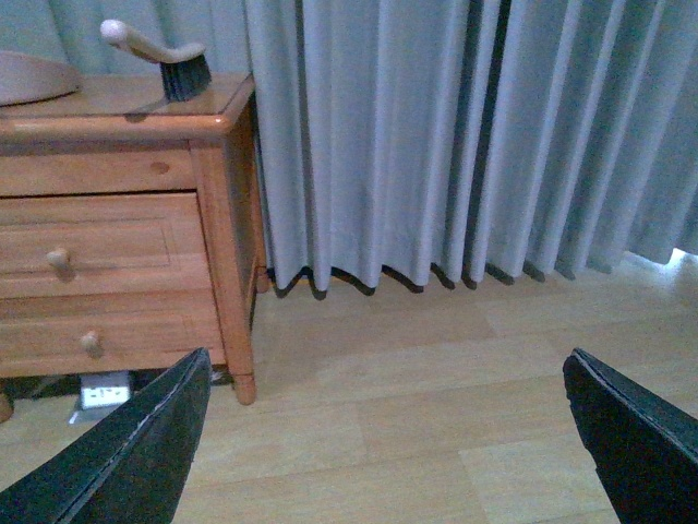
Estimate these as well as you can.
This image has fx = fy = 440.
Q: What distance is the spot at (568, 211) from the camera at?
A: The camera is 1.001 m from the spot at (568, 211).
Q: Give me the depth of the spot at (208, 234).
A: It's roughly 0.590 m from the lens.
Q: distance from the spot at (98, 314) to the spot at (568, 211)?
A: Around 0.972 m, point to point.
